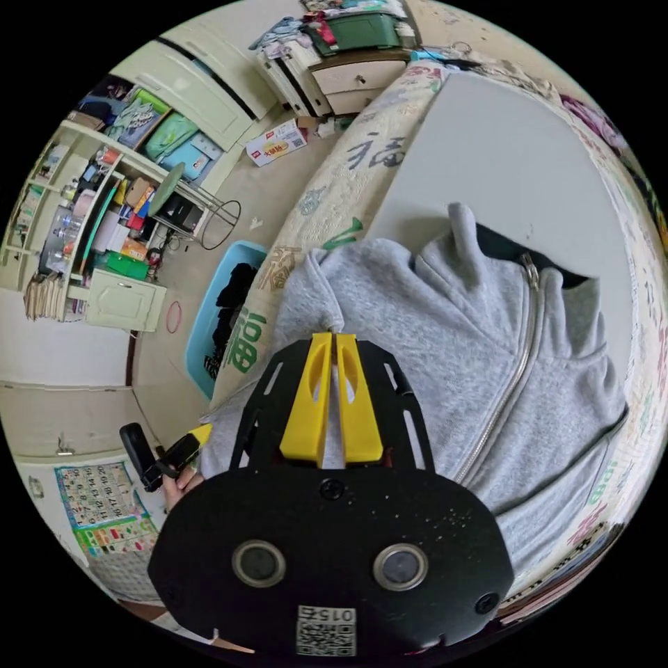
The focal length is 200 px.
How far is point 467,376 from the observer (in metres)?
0.17

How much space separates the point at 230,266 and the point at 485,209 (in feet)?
2.76

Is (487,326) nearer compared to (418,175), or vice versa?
(487,326)

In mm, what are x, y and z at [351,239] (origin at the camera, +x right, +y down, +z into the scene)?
(19, -138, 252)

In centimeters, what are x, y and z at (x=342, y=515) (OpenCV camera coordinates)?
(0.1, 4.5, 3.9)

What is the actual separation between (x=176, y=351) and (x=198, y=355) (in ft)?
2.73

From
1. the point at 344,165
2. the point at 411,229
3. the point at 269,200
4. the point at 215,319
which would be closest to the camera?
the point at 411,229

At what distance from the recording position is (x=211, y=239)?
1.23 m

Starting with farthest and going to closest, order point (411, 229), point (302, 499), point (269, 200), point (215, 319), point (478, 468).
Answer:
point (269, 200) → point (215, 319) → point (411, 229) → point (478, 468) → point (302, 499)

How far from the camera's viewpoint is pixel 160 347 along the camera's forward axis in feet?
4.55

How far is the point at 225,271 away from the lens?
0.71 m

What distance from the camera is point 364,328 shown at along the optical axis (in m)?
0.20

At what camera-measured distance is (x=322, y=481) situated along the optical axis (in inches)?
1.84

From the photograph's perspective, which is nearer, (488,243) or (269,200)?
(488,243)

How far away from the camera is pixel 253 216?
42.72 inches

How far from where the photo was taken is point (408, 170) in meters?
0.23

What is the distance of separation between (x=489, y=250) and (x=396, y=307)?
0.447 feet

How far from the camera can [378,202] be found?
247 mm

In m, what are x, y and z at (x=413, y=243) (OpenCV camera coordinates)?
(0.092, -0.115, 0.211)

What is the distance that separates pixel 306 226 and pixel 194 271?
4.897 ft

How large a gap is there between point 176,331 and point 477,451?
73.14 inches

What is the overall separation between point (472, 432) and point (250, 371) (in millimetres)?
305

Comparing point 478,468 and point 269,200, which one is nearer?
point 478,468
